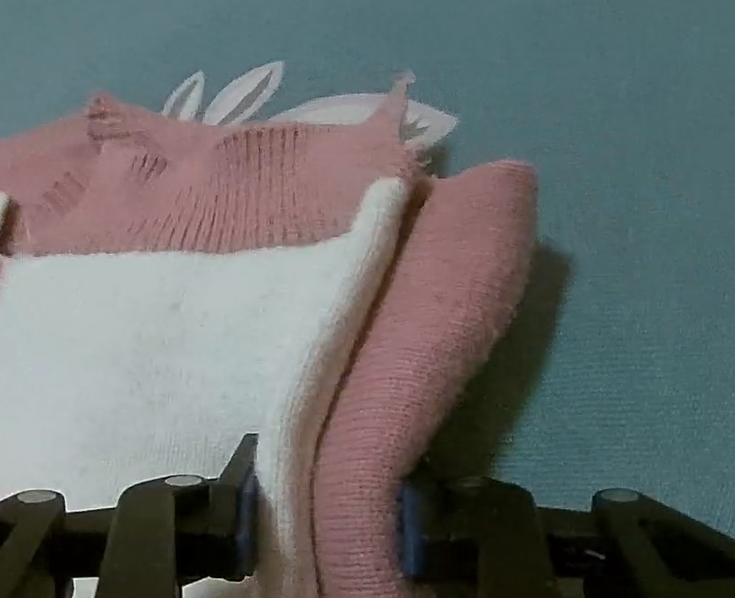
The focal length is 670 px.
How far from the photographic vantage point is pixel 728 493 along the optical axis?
134 mm

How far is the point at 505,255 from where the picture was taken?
0.133 metres

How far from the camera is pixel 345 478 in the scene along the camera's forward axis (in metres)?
0.113

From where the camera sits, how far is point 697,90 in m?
0.190

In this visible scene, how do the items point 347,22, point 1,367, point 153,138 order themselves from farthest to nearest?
1. point 347,22
2. point 153,138
3. point 1,367

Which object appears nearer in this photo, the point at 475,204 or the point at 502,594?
the point at 502,594

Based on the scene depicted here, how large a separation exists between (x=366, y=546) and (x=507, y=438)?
0.057 meters

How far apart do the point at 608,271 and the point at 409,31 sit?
0.120m

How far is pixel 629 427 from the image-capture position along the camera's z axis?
147 millimetres

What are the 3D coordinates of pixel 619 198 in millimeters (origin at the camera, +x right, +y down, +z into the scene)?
(71, -28, 178)

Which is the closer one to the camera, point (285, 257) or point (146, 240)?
point (285, 257)

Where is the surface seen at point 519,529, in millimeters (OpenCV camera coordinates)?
(21, 31, 85)

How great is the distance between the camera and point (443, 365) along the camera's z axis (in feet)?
0.399

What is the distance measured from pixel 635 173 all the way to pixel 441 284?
3.44 inches

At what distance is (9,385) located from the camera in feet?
0.565

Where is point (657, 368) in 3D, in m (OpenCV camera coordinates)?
(0.071, 0.017, 0.152)

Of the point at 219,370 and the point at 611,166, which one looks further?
the point at 611,166

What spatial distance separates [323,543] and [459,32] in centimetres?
18.5

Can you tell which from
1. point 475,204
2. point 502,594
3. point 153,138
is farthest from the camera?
point 153,138

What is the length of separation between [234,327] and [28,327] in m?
0.078

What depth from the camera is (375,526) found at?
4.28 inches

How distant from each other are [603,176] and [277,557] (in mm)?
137

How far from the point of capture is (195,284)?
16.8 centimetres
